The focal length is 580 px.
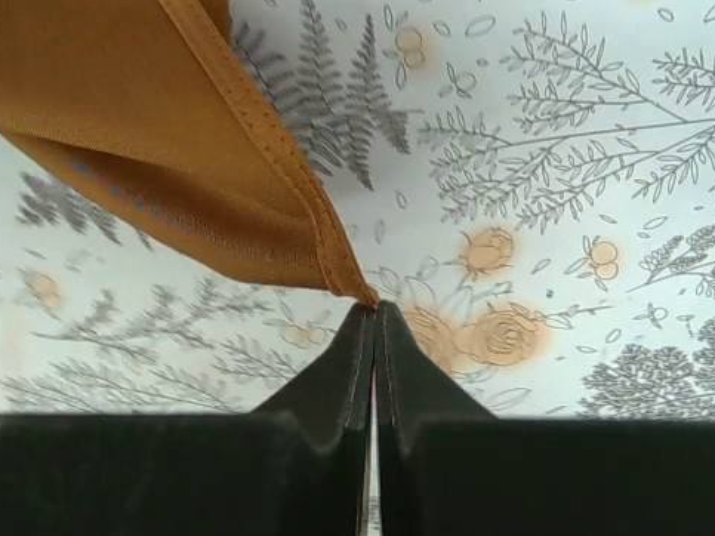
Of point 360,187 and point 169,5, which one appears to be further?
point 360,187

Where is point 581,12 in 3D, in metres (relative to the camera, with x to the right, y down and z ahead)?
(0.075, -0.086, 0.188)

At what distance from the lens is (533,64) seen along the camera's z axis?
19.6cm

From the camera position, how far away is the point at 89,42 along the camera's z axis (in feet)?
0.616

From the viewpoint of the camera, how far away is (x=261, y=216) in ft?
0.679

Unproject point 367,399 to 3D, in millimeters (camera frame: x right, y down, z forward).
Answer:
(2, 20, 90)

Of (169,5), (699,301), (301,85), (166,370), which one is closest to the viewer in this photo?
(169,5)

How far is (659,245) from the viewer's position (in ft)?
0.717

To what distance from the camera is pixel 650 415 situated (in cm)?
25.0

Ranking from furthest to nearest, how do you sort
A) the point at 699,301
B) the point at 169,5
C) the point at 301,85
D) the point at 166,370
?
the point at 166,370 > the point at 699,301 > the point at 301,85 > the point at 169,5

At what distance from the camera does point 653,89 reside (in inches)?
7.72

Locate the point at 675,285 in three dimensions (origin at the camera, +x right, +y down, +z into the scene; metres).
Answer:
(0.126, 0.007, 0.225)

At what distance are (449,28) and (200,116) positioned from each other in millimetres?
89

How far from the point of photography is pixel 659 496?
31 mm

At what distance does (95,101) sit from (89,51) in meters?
0.016

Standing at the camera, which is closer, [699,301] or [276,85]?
[276,85]

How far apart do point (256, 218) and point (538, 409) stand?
146mm

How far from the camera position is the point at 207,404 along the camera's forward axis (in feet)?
0.867

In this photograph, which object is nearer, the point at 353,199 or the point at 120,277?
the point at 353,199

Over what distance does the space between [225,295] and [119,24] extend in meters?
0.108

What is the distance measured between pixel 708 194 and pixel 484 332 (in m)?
0.100

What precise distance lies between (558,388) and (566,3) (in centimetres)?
15.3

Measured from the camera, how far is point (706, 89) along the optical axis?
0.195 metres
